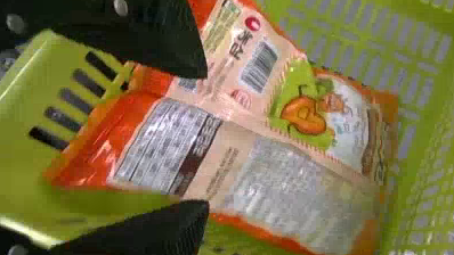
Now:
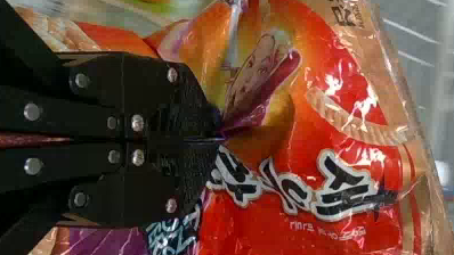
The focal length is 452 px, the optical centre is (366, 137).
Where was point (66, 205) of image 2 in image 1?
on the gripper
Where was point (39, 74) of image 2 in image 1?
on the gripper
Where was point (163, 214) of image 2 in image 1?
on the gripper
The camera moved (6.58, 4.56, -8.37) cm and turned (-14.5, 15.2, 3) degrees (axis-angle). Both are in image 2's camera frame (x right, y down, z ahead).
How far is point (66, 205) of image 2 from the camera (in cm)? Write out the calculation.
Same point in image 1: it moves with the camera, so can't triangulate
Depth ≈ 11.1 cm
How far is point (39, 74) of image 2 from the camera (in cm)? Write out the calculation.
Same point in image 1: it moves with the camera, so can't triangulate
Depth ≈ 10.0 cm
